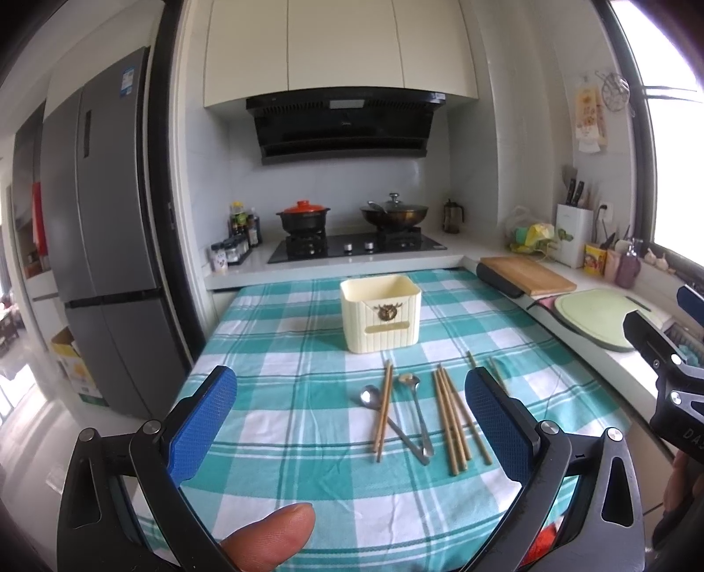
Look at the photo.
Depth estimate for pixel [312, 133], please. Report lengths in centimetres. Round it. -> approximately 117 cm
Can you tell if pixel [266, 337] is closer to the camera than pixel [336, 521]? Return a boolean. -> false
How far off is pixel [427, 252] from whoever took this picture? Report lengths in centimetres. Round it. -> approximately 107 cm
Which is closer to where the photo was taken from, pixel [191, 373] or pixel [297, 162]? -> pixel [191, 373]
Let me know the depth of pixel [318, 460]. Report lengths in centimetres. Round it. -> approximately 33 cm
Between pixel [318, 460] and pixel [266, 337], what's the distance? Report lengths in centimetres. Round it. -> approximately 38 cm
